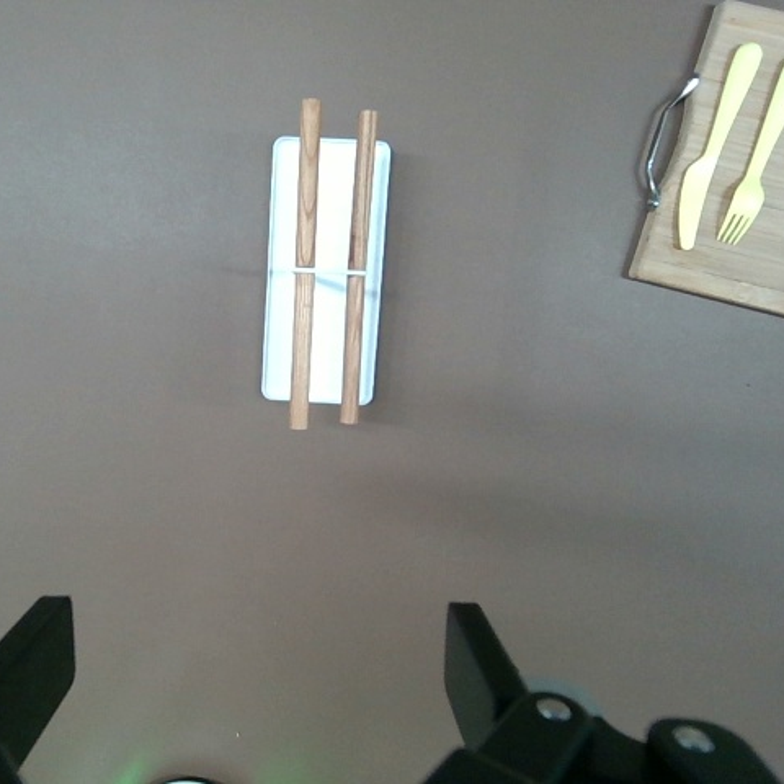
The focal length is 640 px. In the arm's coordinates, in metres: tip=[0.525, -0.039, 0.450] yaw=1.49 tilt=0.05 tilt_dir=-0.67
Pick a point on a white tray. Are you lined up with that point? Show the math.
White tray: at (329, 270)
Going straight down, the gripper lands at: (300, 423)
Error right in the image ~ 0.025 m
Error up in the image ~ 0.118 m
Image right, in the arm's axes = (cos(yaw), sin(yaw)) = (cos(1.49), sin(1.49)) = (0.081, 0.997)
Image up, in the arm's axes = (-sin(yaw), cos(yaw)) = (-0.997, 0.081)
Move = error right * image right + error up * image up = 0.025 * (0.081, 0.997) + 0.118 * (-0.997, 0.081) = (-0.116, 0.034) m
New position = tip + move = (0.525, -0.039) + (-0.116, 0.034) = (0.409, -0.005) m
Distance to move = sqrt((-0.116)**2 + 0.034**2) = 0.121 m
Lined up (within 0.02 m)? 0.121 >= 0.02, so no
